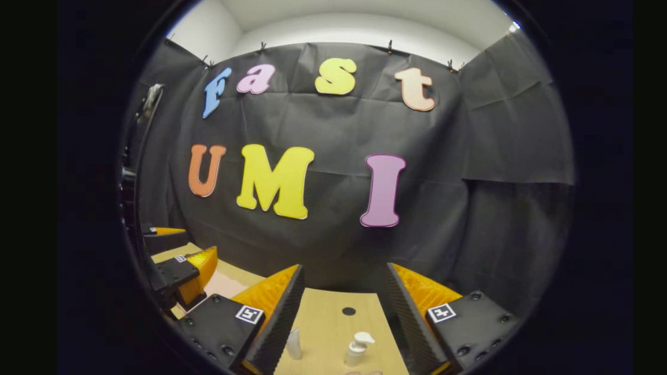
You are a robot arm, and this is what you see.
(1) Find the depth of the spot at pixel (x=451, y=221). (Unit: centimeters) Return JSON.
Solution: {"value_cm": 75.1}
(2) Distance of the spot at pixel (x=337, y=294) relative to the spot at pixel (x=254, y=130)? (Unit: centimeters) Return JSON.
Solution: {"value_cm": 93.2}
(3) How far is the spot at pixel (x=311, y=107) from where the picture was taken? (Unit: centimeters) Return JSON.
Solution: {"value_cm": 79.1}
(4) How far away from the viewer does the spot at pixel (x=337, y=294) sit? (Unit: centimeters) Return JSON.
Solution: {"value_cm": 77.9}
(5) Please verify whether the lens is less than 30 centimeters from the spot at pixel (x=379, y=100). Return JSON.
Solution: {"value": false}
(6) how far apart the spot at pixel (x=311, y=107) and the spot at pixel (x=336, y=84)
(Unit: centimeters) Return JSON.
Solution: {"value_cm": 17.9}
